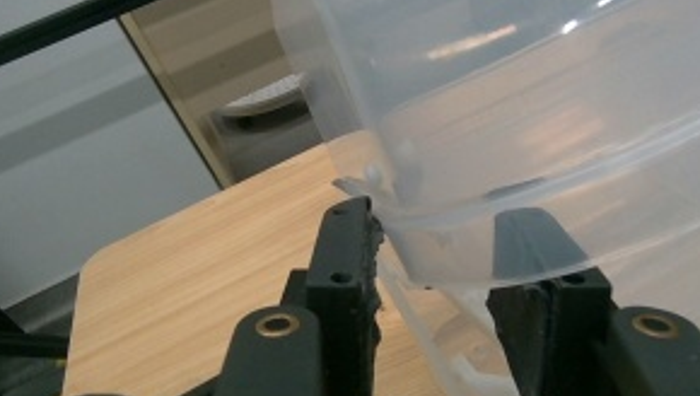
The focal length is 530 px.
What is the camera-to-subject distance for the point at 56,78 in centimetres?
125.8

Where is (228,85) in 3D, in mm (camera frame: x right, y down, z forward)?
(-320, -297, 1418)

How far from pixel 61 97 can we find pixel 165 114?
0.231 meters

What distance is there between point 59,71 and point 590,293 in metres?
1.407

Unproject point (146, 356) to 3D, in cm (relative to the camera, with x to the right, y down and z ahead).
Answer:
(-14.0, 10.9, 36.5)

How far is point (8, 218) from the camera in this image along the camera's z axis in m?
1.368

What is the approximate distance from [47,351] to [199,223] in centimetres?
100.2

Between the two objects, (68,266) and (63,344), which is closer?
(63,344)

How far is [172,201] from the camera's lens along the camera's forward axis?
1.489 meters

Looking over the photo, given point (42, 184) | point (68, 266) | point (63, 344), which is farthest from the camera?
point (68, 266)

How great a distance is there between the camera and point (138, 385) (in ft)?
1.134

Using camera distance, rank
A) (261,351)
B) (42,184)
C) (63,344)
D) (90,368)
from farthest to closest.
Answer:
(42,184), (63,344), (90,368), (261,351)

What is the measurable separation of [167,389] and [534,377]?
0.304 meters

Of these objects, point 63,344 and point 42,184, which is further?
point 42,184

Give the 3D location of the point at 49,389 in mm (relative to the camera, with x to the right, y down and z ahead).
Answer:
(-715, 459, 1273)

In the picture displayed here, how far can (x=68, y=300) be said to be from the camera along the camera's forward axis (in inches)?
59.62

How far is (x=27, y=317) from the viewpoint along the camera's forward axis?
4.894ft

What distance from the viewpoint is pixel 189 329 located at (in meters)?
0.370

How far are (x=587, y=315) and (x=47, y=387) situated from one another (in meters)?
1.489

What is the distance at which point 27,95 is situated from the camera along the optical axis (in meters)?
1.256

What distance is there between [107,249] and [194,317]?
162 mm

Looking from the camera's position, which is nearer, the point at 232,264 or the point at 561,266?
the point at 561,266

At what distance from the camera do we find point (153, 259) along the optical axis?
453 mm
